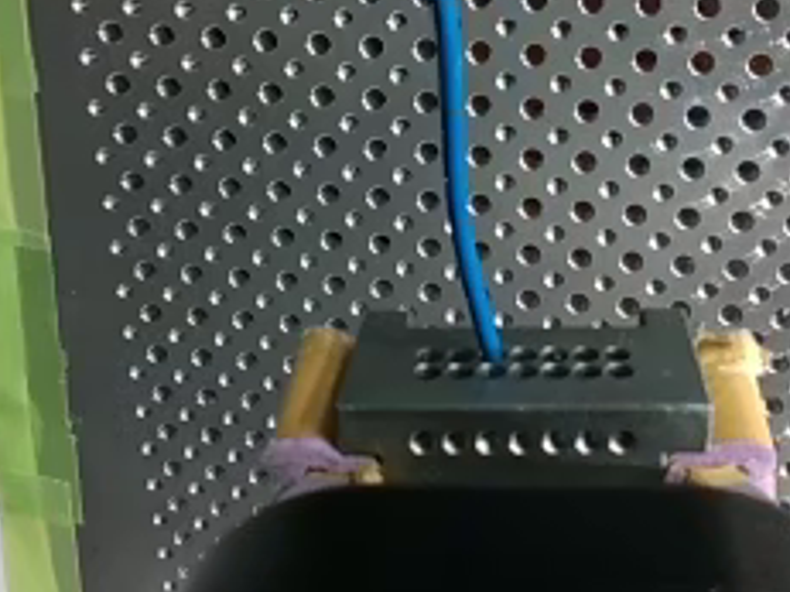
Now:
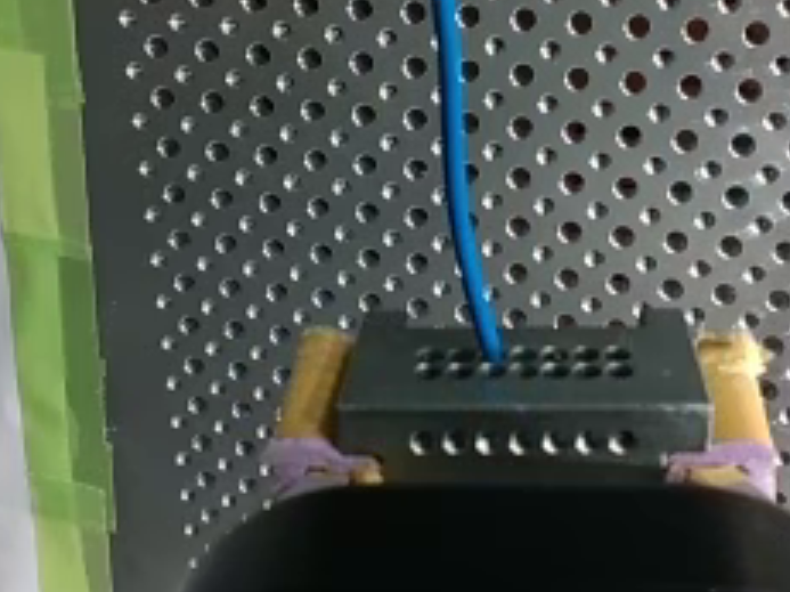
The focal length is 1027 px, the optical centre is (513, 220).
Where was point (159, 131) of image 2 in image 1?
[115, 118]
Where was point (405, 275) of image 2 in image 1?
[367, 256]
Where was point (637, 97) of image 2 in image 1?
[594, 72]
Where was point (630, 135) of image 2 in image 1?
[588, 110]
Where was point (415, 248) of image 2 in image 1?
[377, 228]
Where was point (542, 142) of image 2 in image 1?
[501, 119]
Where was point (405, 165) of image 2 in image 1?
[365, 146]
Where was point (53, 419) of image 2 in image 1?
[14, 412]
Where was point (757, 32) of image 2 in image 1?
[709, 5]
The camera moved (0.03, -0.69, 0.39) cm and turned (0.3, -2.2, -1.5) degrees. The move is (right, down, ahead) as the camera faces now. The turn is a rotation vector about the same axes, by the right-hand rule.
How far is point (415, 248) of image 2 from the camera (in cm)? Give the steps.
Same point in image 1: (377, 228)
Lens distortion: small
Without the rotation = (377, 228) rotated by (-0.3, 2.2, 1.5) degrees = (417, 230)
Parallax in y = 230 - 248 = -18 px
Pixels from centre = 230 - 220 = 10 px
Depth = (focal length * move down - pixels from centre * move ahead) / parallax = (1027 * (-0.69) - 10 * 0.39) / (-18) = (-708.63 - 3.9) / (-18) = -712.53 / (-18) = 39.6 cm
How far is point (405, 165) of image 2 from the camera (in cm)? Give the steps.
Same point in image 1: (365, 146)
Lens distortion: small
Without the rotation = (365, 146) rotated by (-0.3, 2.2, 1.5) degrees = (407, 148)
Parallax in y = 148 - 165 = -17 px
Pixels from centre = 148 - 220 = -72 px
Depth = (focal length * move down - pixels from centre * move ahead) / parallax = (1027 * (-0.69) - (-72) * 0.39) / (-17) = (-708.63 - (-28.08)) / (-17) = -680.55 / (-17) = 40.0 cm
